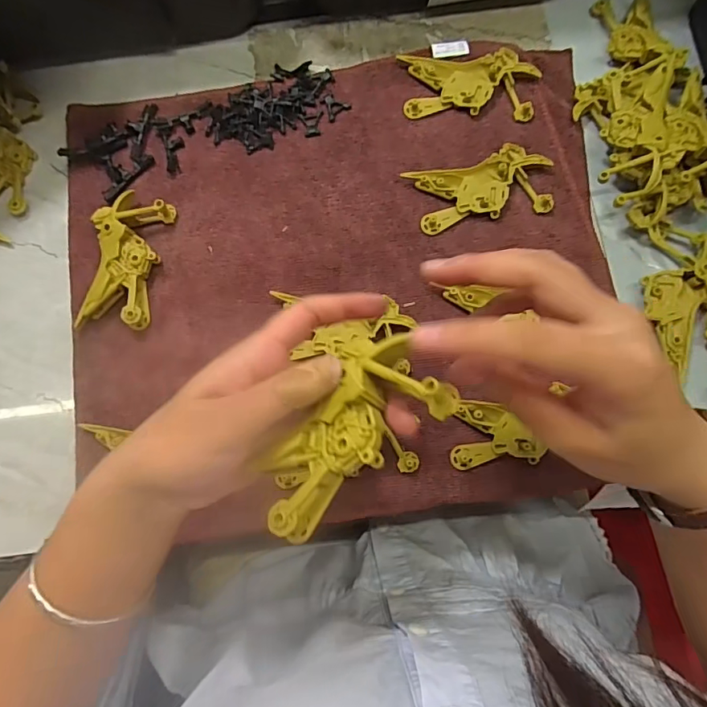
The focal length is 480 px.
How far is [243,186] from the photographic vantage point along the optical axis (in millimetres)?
364

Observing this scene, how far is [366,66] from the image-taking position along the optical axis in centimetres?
37.6

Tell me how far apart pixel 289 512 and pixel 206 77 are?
0.361 meters

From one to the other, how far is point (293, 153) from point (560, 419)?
28.1cm

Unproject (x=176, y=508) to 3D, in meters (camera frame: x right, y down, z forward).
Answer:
(-0.084, 0.073, 0.225)

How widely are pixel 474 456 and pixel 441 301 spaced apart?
111mm

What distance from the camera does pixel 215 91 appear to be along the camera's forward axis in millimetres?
376

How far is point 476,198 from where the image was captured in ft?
1.150

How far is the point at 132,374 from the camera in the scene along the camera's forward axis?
1.125 feet

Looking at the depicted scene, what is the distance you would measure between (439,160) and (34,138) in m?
0.324

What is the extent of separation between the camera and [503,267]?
0.632 ft

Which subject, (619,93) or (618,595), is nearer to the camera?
(619,93)

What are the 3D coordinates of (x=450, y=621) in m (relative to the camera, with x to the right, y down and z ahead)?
(0.057, 0.158, 0.283)

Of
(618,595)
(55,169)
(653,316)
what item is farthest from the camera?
(618,595)

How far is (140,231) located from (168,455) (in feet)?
0.735

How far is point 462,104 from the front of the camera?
365 mm

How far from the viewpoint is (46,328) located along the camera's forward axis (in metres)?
0.352

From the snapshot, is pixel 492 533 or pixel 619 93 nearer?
pixel 619 93

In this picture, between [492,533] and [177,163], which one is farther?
[492,533]

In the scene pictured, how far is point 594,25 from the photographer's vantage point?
383 millimetres

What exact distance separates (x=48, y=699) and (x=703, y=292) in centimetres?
45.4

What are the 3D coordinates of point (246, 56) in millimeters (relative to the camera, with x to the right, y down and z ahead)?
(-88, -244, 390)

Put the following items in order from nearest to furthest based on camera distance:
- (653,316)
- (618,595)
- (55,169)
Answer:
(653,316) < (55,169) < (618,595)
